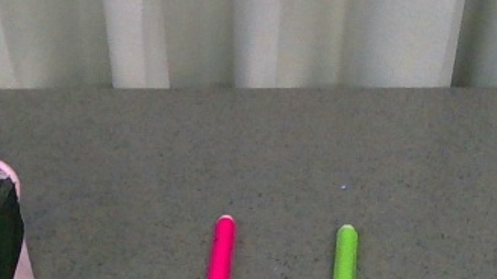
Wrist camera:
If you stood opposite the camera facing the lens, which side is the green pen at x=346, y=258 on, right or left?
left
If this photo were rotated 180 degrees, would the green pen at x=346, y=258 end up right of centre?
no
